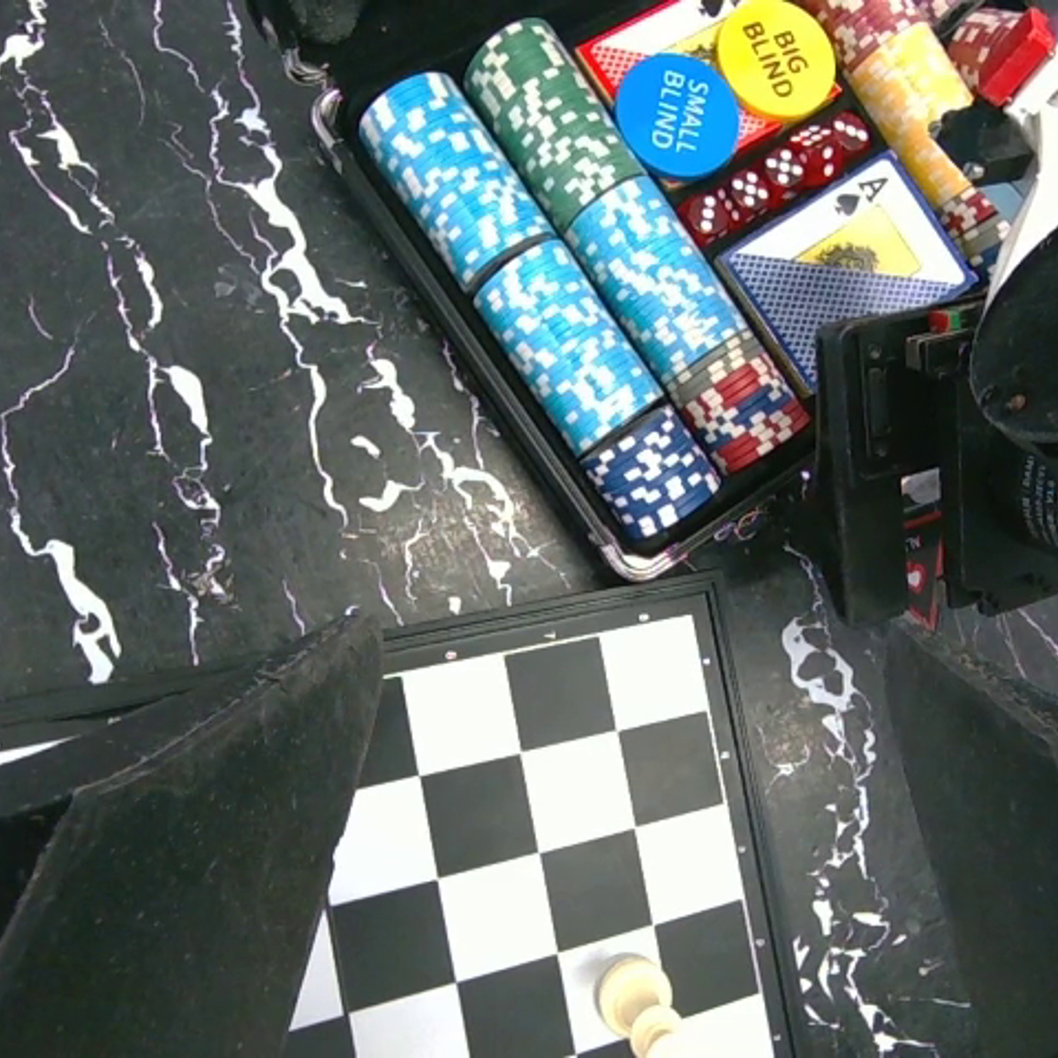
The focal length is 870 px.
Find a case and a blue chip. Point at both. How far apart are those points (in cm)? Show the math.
Case: pixel (402, 38), depth ≈ 30.1 cm
Blue chip: pixel (675, 109), depth ≈ 33.1 cm
Difference across the image ≈ 9.8 cm
Depth difference = 33.1 − 30.1 = 3.0 cm
Distance = √(difference across the image² + depth difference²) = √(9.8² + 3.0²) = 10.2 cm
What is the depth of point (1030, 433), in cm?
15.2
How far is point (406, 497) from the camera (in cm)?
32.6
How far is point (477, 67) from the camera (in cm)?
30.8
